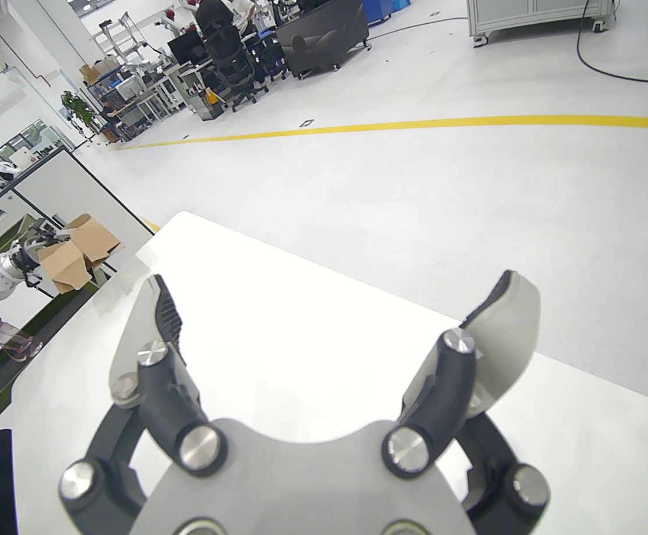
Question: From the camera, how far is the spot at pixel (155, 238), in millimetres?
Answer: 729

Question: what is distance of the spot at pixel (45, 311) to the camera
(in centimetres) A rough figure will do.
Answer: 109

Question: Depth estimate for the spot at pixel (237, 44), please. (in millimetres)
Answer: 2596

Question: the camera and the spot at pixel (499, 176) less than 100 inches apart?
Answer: Yes

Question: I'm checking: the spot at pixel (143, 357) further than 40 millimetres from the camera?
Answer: Yes

